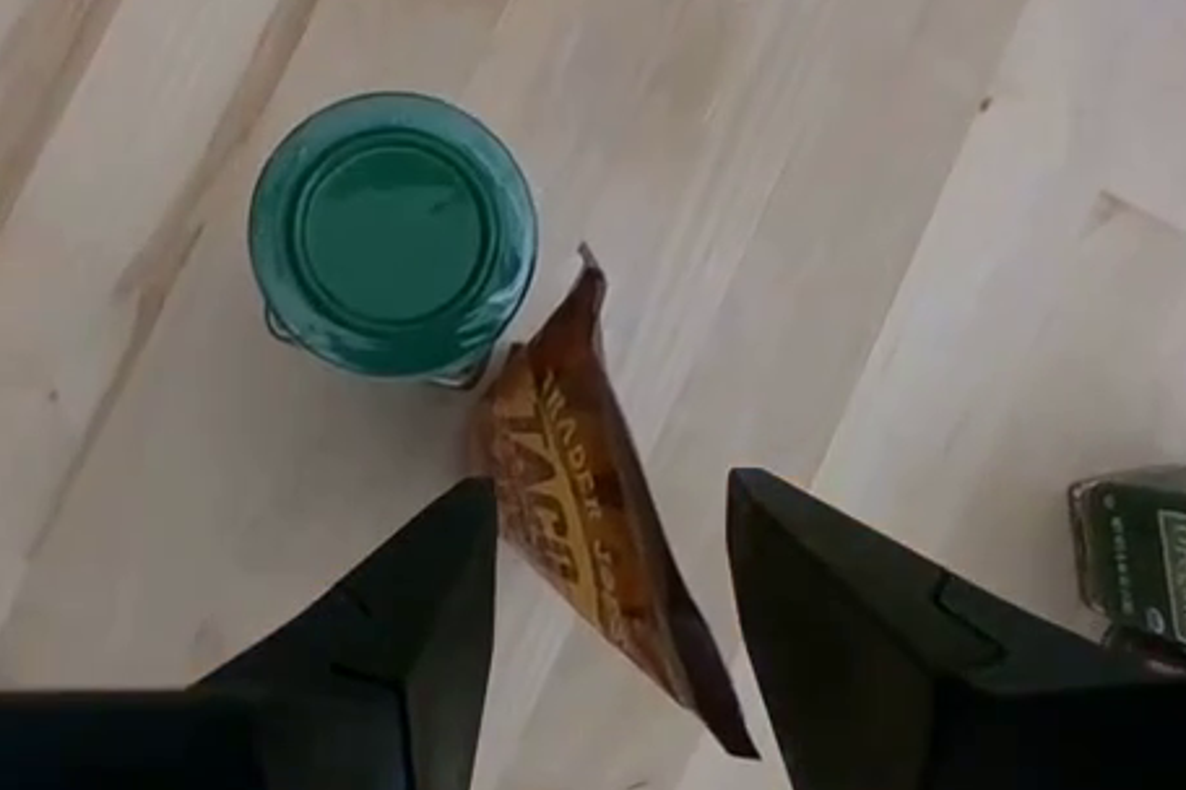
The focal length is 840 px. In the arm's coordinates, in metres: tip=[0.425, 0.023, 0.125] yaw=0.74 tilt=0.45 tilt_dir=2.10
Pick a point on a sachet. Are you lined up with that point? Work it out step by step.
Sachet: pixel (602, 552)
Spot straight below the gripper: (567, 493)
Gap right in the image ≈ 0.006 m
Gap up in the image ≈ -0.010 m
Image right, in the arm's axes = (cos(yaw), sin(yaw)) = (cos(0.74), sin(0.74)) = (0.738, 0.674)
Image up, in the arm's axes = (-sin(yaw), cos(yaw)) = (-0.674, 0.738)
Move = gap right × image right + gap up × image up = 0.006 × (0.738, 0.674) + (-0.010) × (-0.674, 0.738) = (0.011, -0.003) m
Goal = tip + move = (0.425, 0.023) + (0.011, -0.003) = (0.436, 0.020) m
Distance to move = √(0.011² + (-0.003)²) = 0.011 m
Lined up (within 0.02 m)? 0.011 < 0.02, so yes
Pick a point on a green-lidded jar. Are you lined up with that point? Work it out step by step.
Green-lidded jar: pixel (391, 235)
Spot straight below the gripper: (567, 493)
Gap right in the image ≈ -0.028 m
Gap up in the image ≈ 0.040 m
Image right, in the arm's axes = (cos(yaw), sin(yaw)) = (cos(0.74), sin(0.74)) = (0.738, 0.674)
Image up, in the arm's axes = (-sin(yaw), cos(yaw)) = (-0.674, 0.738)
Move = gap right × image right + gap up × image up = -0.028 × (0.738, 0.674) + 0.040 × (-0.674, 0.738) = (-0.048, 0.011) m
Goal = tip + move = (0.425, 0.023) + (-0.048, 0.011) = (0.377, 0.034) m
Distance to move = √((-0.048)² + 0.011²) = 0.049 m
Lined up (within 0.02 m)? 0.049 ≥ 0.02, so no
